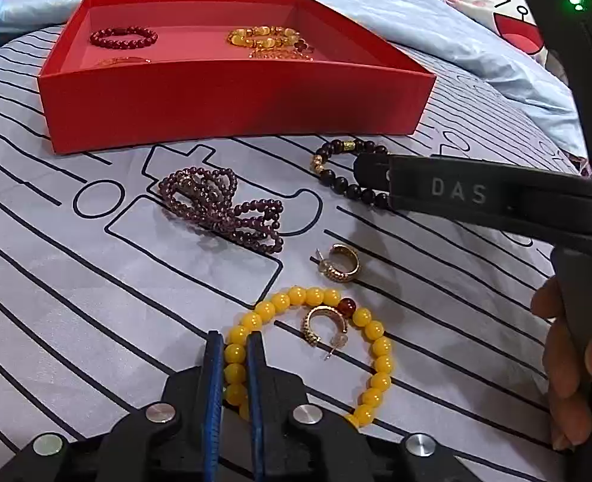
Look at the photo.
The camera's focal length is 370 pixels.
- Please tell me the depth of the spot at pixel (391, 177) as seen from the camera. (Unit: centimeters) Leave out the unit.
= 13.1
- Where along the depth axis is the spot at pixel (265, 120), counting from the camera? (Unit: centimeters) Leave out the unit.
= 20.3
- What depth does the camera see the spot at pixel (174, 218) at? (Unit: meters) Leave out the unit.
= 0.158
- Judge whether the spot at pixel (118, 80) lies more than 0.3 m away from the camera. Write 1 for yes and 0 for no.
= 0
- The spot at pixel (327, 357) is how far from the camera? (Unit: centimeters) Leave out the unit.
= 13.3
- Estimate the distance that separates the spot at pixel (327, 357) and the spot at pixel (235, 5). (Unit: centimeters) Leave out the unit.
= 37.3
